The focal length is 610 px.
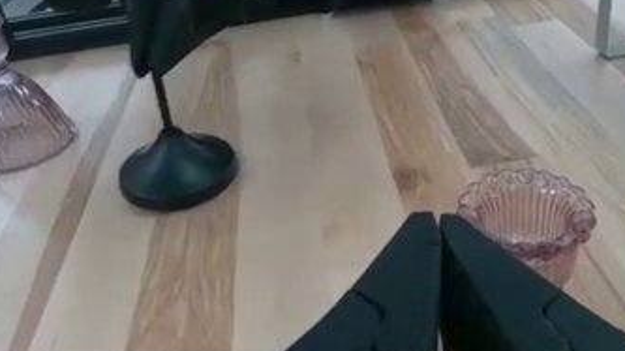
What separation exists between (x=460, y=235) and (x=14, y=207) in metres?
0.351

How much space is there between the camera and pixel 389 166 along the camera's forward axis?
353mm

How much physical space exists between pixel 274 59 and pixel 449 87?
6.11 inches

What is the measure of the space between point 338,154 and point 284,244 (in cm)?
8.1

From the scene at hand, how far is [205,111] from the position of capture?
0.444 m

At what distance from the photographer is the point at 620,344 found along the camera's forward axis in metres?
0.059

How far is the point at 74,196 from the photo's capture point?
1.247ft

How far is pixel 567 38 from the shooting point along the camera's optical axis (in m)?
0.453

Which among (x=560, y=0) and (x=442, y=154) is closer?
(x=442, y=154)

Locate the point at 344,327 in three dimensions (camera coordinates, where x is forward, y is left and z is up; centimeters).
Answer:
(6.7, -0.4, -1.6)

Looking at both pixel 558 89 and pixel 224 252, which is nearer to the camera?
pixel 224 252

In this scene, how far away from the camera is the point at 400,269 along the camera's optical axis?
8.0 centimetres

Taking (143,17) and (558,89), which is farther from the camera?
(558,89)

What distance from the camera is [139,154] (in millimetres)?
377

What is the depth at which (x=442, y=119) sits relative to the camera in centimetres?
38.6

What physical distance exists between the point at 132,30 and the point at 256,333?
0.169 metres

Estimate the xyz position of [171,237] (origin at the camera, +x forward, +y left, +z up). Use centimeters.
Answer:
(33.2, 7.2, -3.2)

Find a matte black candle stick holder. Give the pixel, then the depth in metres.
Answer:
(169, 151), 0.367 metres
